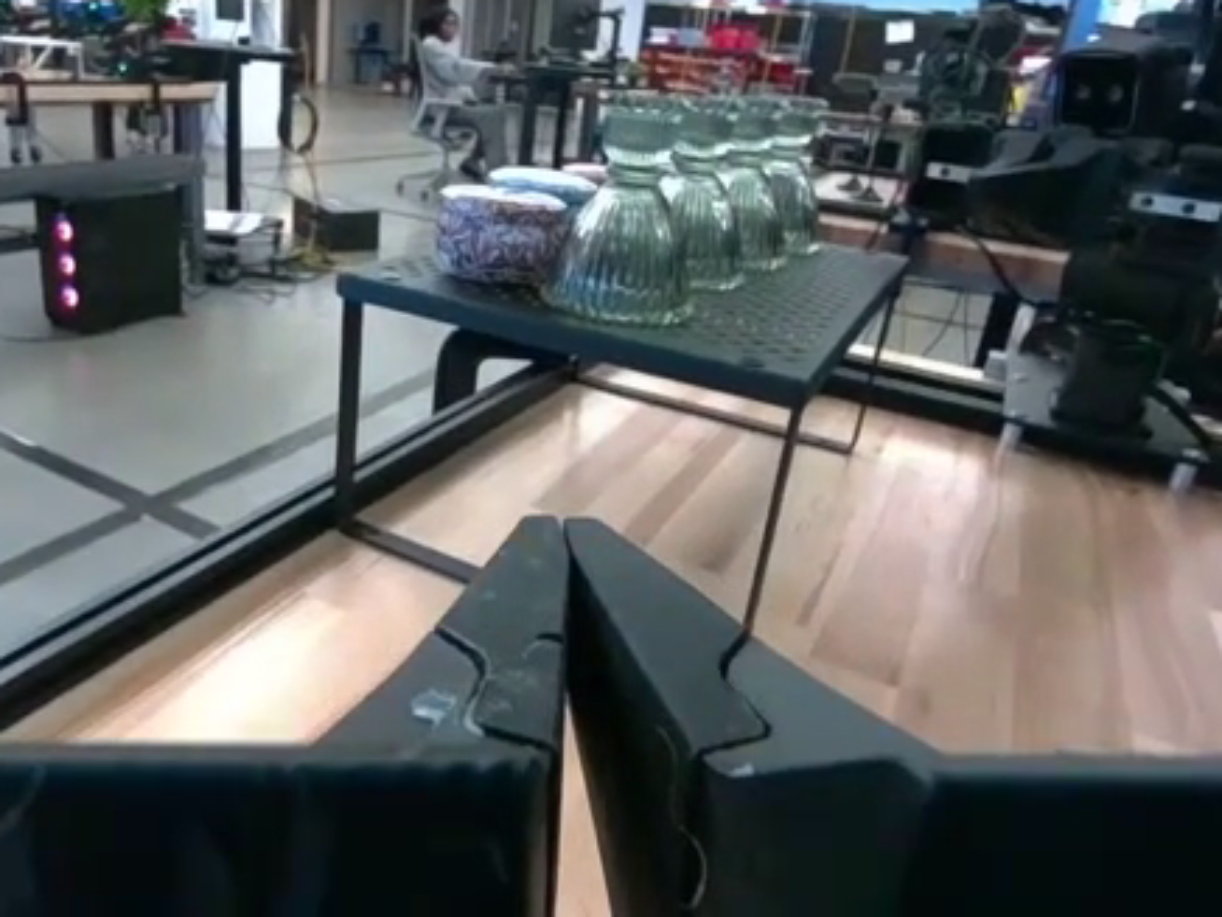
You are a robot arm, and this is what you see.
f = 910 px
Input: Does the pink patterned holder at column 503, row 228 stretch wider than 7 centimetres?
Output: Nope.
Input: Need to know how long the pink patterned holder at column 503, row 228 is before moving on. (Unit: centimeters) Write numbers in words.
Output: Six centimetres.
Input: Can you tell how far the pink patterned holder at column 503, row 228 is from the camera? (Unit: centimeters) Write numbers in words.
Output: Forty-two centimetres.
